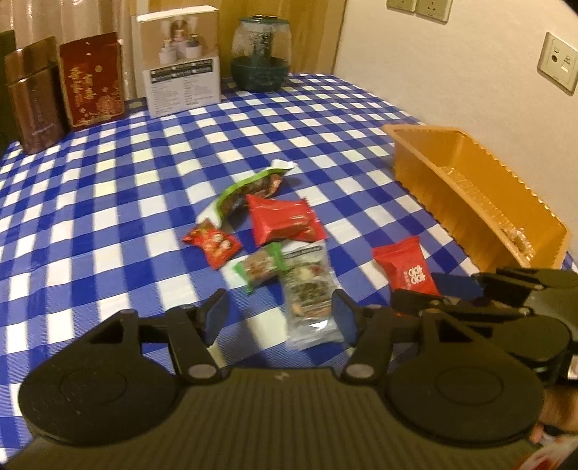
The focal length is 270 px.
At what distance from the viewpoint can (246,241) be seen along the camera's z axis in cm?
24.1

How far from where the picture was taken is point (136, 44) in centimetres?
37.8

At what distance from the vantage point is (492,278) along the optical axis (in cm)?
15.3

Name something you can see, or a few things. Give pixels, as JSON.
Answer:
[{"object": "clear packet", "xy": [311, 300]}]

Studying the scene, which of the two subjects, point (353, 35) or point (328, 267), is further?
point (353, 35)

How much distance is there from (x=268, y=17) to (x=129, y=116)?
323mm

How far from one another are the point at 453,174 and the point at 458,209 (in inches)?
7.26

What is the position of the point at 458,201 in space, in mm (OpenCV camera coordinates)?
(184, -27, 233)

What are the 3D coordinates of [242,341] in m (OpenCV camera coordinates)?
(-0.027, 0.079, 0.176)

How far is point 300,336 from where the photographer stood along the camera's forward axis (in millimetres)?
169

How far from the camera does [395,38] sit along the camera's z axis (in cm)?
47.4

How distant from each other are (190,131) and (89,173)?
0.164m

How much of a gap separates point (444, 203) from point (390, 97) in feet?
1.415

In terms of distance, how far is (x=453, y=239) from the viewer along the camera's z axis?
0.265 m

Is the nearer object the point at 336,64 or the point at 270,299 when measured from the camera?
the point at 270,299

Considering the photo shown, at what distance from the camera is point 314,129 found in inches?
16.09

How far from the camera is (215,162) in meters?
0.320

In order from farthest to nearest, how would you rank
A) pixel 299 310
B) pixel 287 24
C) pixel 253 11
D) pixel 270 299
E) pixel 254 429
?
pixel 253 11 > pixel 287 24 > pixel 270 299 > pixel 299 310 > pixel 254 429
